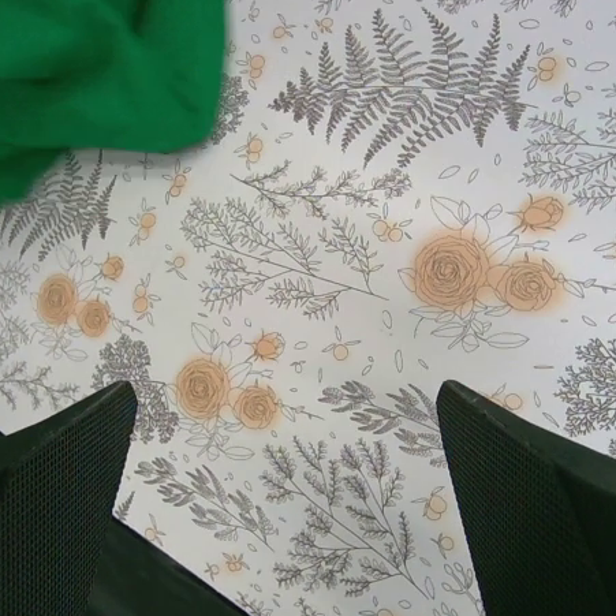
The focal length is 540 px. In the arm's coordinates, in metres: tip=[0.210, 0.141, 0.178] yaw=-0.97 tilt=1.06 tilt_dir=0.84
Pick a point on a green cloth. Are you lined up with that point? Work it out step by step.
Green cloth: pixel (118, 53)
Spot straight below the gripper: (405, 396)
Error right in the image ≈ -0.154 m
Error up in the image ≈ 0.205 m
Image right, in the arm's axes = (cos(yaw), sin(yaw)) = (cos(-0.97), sin(-0.97)) = (0.565, -0.825)
Image up, in the arm's axes = (-sin(yaw), cos(yaw)) = (0.825, 0.565)
Move = error right × image right + error up × image up = -0.154 × (0.565, -0.825) + 0.205 × (0.825, 0.565) = (0.082, 0.243) m
New position = tip + move = (0.210, 0.141) + (0.082, 0.243) = (0.292, 0.384) m
Distance to move = √(0.082² + 0.243²) = 0.256 m
Lined up (within 0.02 m)? 0.256 ≥ 0.02, so no
